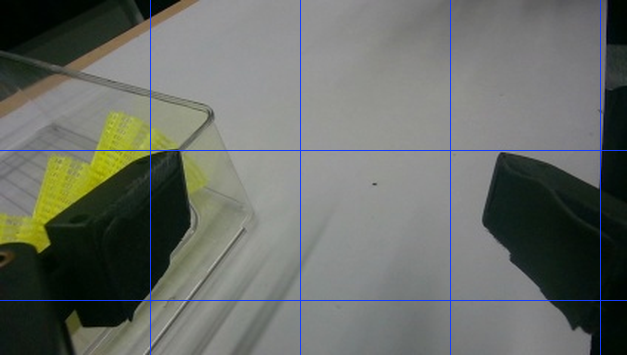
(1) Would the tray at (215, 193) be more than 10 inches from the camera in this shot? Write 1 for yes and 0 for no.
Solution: 0
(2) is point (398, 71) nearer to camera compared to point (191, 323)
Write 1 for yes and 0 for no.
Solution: 0
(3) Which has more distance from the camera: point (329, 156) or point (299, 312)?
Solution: My answer is point (329, 156).
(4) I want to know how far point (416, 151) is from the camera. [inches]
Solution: 8.4 inches, roughly.
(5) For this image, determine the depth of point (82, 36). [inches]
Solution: Point (82, 36) sits about 58.9 inches away.
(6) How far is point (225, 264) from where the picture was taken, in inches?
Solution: Its depth is about 6.9 inches.
